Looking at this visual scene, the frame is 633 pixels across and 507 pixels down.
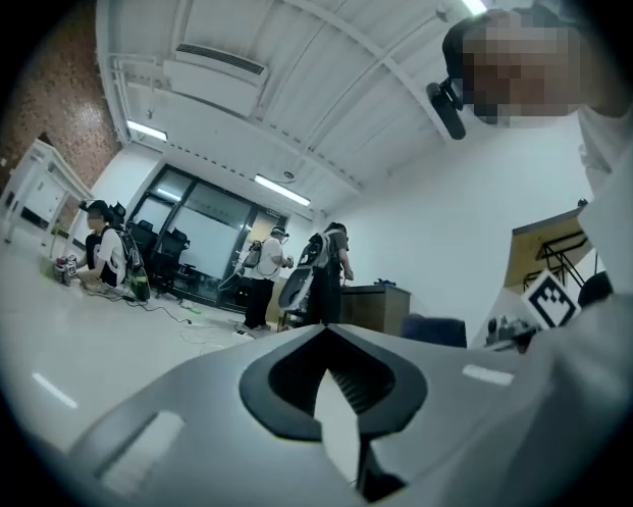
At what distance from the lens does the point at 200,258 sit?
272.1cm

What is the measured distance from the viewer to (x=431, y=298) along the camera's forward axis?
1254mm

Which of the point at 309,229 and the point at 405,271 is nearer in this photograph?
the point at 405,271

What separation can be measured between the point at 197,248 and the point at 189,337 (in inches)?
99.71

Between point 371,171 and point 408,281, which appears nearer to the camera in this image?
point 408,281

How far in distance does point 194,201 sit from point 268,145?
209.9cm

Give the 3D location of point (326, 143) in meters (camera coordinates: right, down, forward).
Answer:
(0.160, -1.823, 2.216)

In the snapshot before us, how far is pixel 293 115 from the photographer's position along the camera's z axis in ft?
6.043

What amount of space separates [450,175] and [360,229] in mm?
1536

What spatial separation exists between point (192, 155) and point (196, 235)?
6.017ft

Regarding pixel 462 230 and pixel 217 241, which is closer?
pixel 462 230

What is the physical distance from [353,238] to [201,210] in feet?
10.797

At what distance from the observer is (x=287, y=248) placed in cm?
357.3

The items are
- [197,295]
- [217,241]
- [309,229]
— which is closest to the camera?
[197,295]

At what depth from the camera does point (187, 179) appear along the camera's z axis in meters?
2.830

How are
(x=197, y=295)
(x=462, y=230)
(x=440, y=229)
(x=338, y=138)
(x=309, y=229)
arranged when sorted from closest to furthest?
(x=462, y=230) → (x=440, y=229) → (x=338, y=138) → (x=197, y=295) → (x=309, y=229)

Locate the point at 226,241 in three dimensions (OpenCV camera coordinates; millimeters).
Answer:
(-1952, -264, 3083)

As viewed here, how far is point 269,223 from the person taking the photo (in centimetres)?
368.3

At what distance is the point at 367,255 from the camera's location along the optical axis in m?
2.198

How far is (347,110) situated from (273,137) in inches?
45.89

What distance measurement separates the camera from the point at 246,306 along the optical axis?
2.982 meters

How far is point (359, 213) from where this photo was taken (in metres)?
2.701

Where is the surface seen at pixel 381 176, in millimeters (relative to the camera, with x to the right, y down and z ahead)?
(1182, -1397, 2496)
